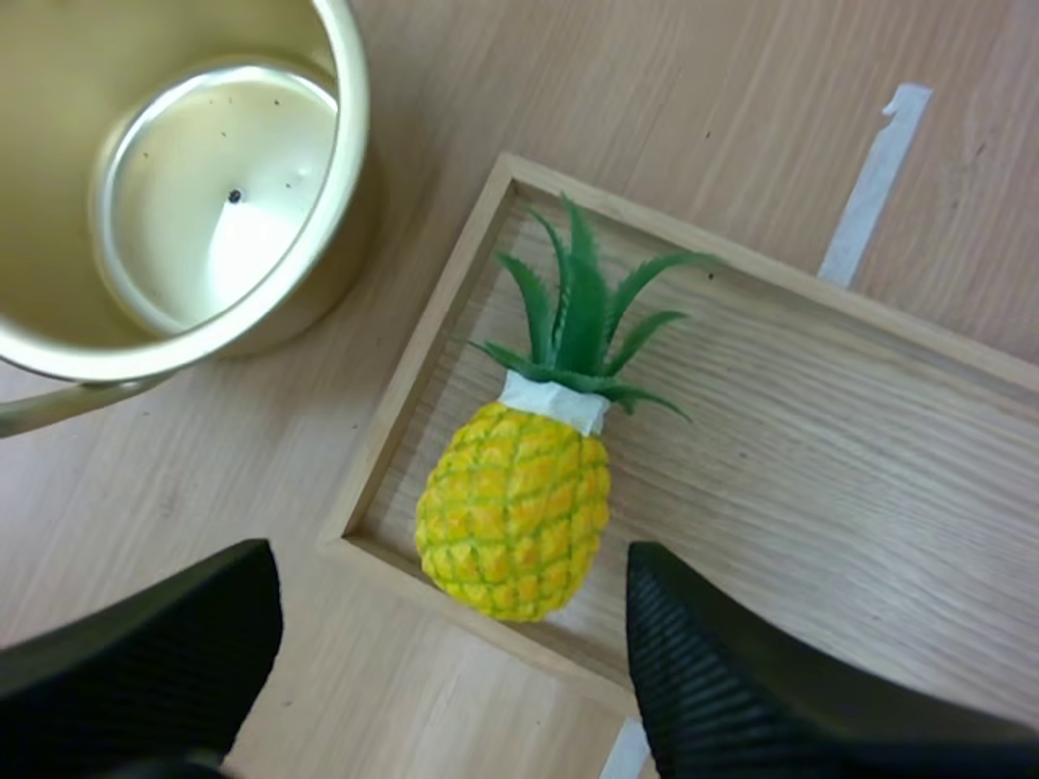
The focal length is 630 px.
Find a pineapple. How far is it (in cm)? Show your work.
Pixel: (510, 520)
Edge pixels: (499, 619), (607, 286)
Size in pixels = sqrt((607 - 499)^2 + (619 - 286)^2) = 350 px
True size ≈ 10.2 cm
Distance from the camera = focal length * true size / size in pixels = 630 * 10.2 / 350 = 18.4 cm
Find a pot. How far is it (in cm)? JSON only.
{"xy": [185, 137], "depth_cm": 26.7}
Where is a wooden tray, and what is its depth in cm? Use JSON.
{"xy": [849, 482], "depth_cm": 21.8}
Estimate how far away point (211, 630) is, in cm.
9.2
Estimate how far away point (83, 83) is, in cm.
24.7
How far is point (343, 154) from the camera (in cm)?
18.4
